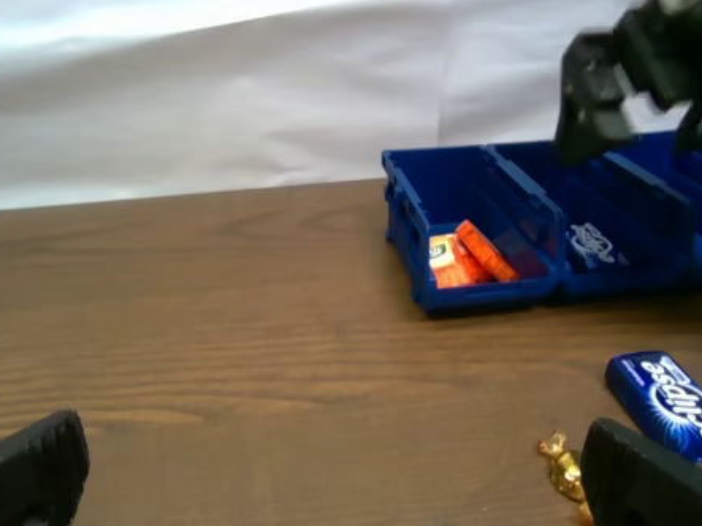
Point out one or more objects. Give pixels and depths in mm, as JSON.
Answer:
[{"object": "white sheet", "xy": [114, 83], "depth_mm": 527}]

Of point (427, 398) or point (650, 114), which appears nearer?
point (427, 398)

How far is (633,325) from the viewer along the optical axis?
1.280 feet

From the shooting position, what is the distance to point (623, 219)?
0.44 meters

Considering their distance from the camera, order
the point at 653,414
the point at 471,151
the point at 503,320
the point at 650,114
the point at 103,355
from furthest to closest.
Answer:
the point at 650,114 > the point at 471,151 > the point at 503,320 > the point at 103,355 > the point at 653,414

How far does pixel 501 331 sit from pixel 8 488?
350 millimetres

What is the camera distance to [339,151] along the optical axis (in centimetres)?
60.6

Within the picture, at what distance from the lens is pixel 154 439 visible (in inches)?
11.91

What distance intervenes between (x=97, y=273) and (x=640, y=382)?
1.425 ft

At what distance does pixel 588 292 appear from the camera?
0.39 meters

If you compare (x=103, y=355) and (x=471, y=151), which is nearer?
(x=103, y=355)

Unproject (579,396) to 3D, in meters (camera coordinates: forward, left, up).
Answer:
(0.331, -0.143, -0.084)

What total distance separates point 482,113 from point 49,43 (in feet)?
1.55

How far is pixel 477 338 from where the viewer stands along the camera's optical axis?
379 mm

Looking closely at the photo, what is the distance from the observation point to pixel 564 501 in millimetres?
270

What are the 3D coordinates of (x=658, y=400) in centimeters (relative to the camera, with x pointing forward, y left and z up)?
(30.2, -17.5, -7.8)

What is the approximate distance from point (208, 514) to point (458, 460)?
0.14 m

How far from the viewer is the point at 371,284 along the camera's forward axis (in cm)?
44.0
